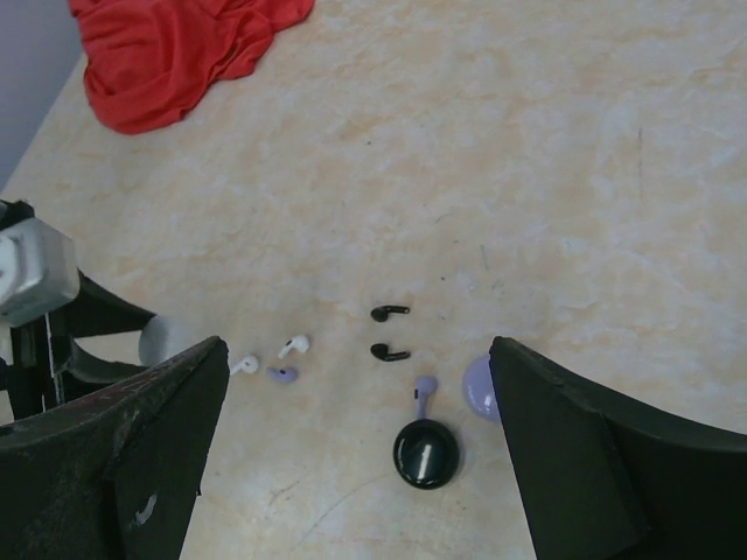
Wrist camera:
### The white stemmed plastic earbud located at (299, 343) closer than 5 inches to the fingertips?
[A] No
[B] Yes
A

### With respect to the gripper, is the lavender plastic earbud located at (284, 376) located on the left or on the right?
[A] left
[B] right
A

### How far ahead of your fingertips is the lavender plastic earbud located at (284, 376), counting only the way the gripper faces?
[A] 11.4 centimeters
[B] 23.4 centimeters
A

